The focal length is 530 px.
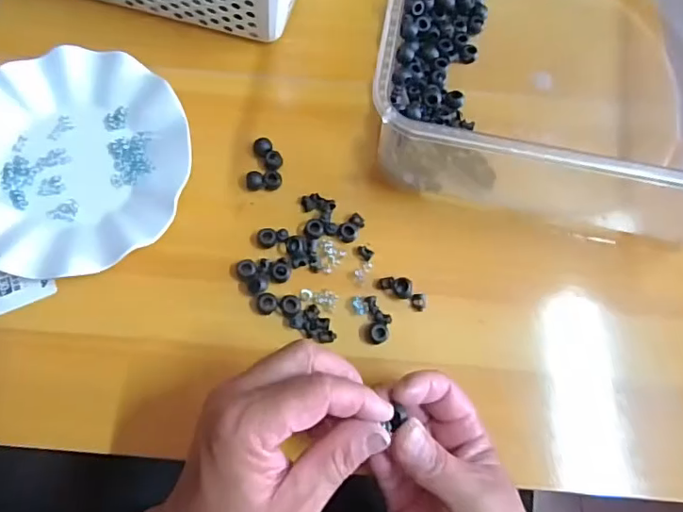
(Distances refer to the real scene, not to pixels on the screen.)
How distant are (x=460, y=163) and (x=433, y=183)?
0.028m

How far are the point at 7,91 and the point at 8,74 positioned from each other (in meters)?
0.014

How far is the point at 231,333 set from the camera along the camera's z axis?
0.385 meters

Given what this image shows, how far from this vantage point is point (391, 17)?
29.1cm

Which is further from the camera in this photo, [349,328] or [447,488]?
[349,328]

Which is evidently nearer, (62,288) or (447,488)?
(447,488)

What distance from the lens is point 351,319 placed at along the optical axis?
39.4 centimetres

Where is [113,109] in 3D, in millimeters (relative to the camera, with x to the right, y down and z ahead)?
(-185, -119, 401)

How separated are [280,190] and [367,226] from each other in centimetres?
7.4

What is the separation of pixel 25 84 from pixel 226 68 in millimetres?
162

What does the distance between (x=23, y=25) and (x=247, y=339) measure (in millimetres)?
339

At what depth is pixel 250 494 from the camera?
0.256 m

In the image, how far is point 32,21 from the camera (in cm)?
42.0

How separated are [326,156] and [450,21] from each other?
0.167 m

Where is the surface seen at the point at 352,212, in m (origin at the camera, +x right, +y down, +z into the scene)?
(0.008, -0.035, 0.411)

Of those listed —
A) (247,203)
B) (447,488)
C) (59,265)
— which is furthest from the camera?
(247,203)

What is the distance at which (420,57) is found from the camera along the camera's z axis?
1.426 ft

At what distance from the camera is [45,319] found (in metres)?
0.373

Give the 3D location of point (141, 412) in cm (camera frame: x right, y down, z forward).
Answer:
(-13.8, 10.6, 36.6)

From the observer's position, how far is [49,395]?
0.361 m

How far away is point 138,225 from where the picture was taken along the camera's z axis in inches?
14.91

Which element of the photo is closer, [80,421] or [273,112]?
[80,421]

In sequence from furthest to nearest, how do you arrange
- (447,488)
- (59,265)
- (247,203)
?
(247,203)
(59,265)
(447,488)
